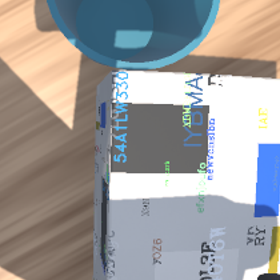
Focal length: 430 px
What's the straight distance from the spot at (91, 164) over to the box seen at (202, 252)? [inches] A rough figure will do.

4

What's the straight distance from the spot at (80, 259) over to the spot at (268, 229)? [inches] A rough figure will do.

5

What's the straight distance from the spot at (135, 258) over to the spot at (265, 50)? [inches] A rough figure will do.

6

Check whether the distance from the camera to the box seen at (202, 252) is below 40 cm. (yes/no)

Yes

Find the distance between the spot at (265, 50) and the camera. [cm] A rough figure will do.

26

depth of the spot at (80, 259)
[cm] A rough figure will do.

25

